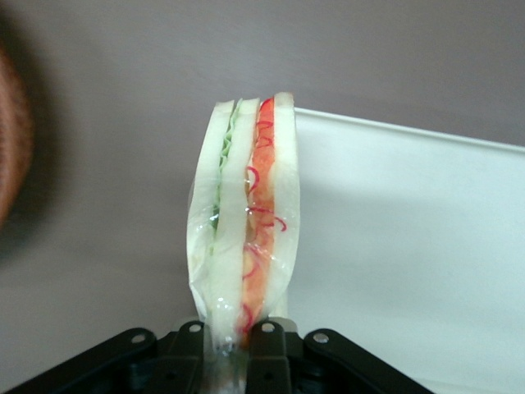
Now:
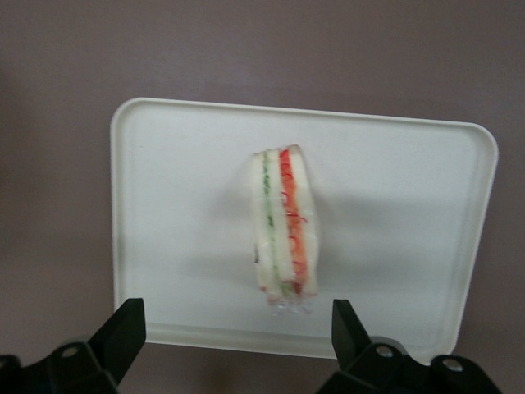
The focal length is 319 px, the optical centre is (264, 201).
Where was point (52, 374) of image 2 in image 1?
on the gripper
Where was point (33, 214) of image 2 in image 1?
[117, 220]
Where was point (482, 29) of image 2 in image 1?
out of view
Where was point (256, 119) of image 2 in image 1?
[389, 138]
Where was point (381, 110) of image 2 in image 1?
out of view
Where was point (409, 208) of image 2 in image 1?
out of view
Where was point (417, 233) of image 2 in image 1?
out of view
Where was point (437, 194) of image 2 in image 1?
out of view
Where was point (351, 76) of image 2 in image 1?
[505, 100]
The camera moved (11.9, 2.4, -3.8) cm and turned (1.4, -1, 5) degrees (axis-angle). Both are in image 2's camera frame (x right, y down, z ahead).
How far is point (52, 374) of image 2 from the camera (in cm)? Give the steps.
Same point in image 1: it moves with the camera, so can't triangulate
Estimated depth ≈ 9.4 cm
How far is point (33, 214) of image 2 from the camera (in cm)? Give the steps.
Same point in image 1: (117, 220)
Lens distortion: small
With the camera's turn undone = (117, 220) rotated by (-1.4, 1, -5) degrees = (126, 240)
Parallax in x = 126 - 33 = 93 px
Pixels from centre = 126 - 264 = -138 px
Depth = (focal length · move right - pixels from centre · move ahead) / parallax = (319 · 11.9 - (-138) · (-3.8)) / 93 = (3796.1 - 524.4) / 93 = 3271.7 / 93 = 35.2 cm
